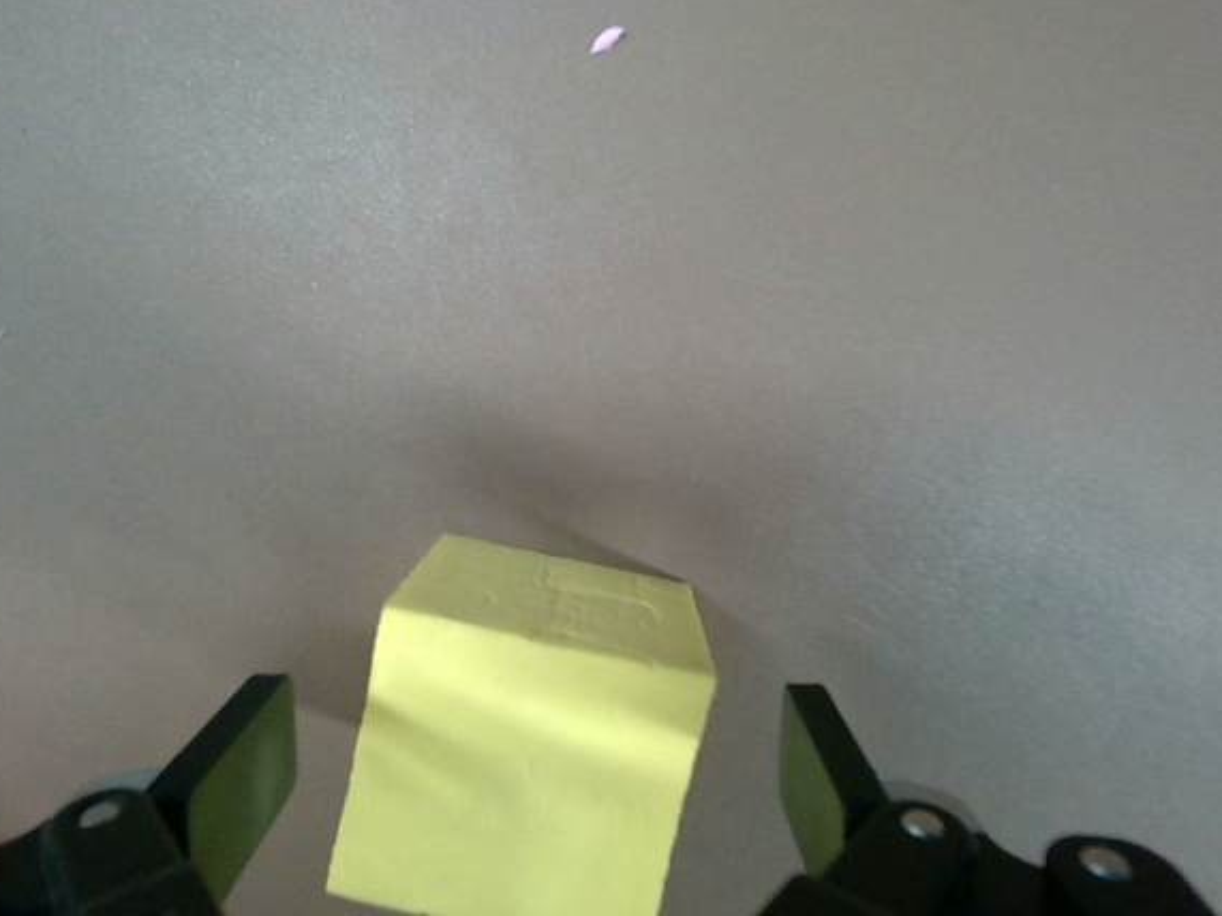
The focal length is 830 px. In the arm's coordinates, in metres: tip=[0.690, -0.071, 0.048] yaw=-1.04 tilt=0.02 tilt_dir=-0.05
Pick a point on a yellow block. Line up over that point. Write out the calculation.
Yellow block: at (525, 745)
Spot straight below the gripper: (538, 725)
Offset right in the picture ≈ -0.001 m
Offset up in the picture ≈ 0.000 m
Picture right, in the arm's axes = (cos(yaw), sin(yaw)) = (cos(-1.04), sin(-1.04)) = (0.506, -0.862)
Picture up, in the arm's axes = (-sin(yaw), cos(yaw)) = (0.862, 0.506)
Move = offset right * picture right + offset up * picture up = -0.001 * (0.506, -0.862) + 0.000 * (0.862, 0.506) = (-0.001, 0.001) m
New position = tip + move = (0.690, -0.071) + (-0.001, 0.001) = (0.689, -0.070) m
Length of the move = sqrt((-0.001)^2 + 0.001^2) = 0.001 m
Lined up before the move (within 0.02 m)? 0.001 < 0.02, so yes
